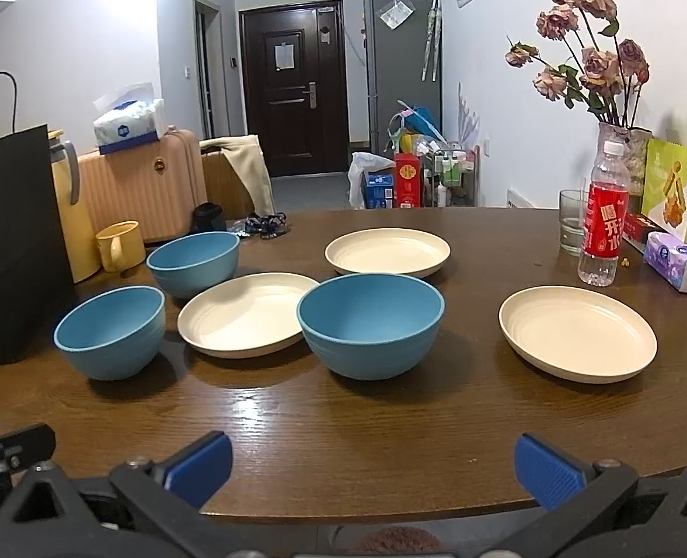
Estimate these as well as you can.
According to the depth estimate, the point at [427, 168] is 232 cm from the camera.
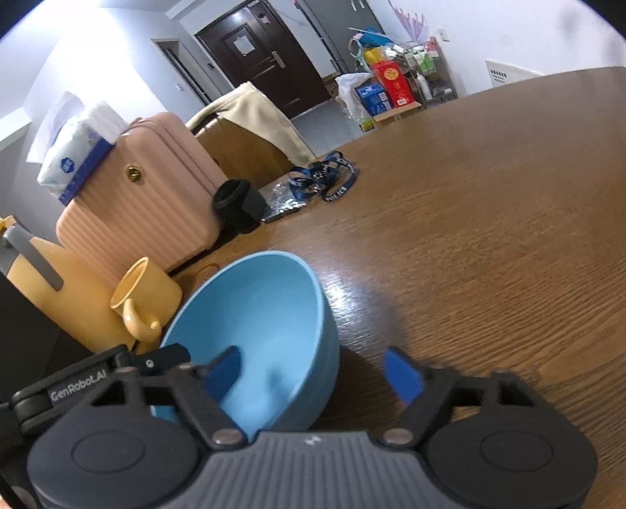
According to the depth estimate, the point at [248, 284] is 23 cm from the camera.
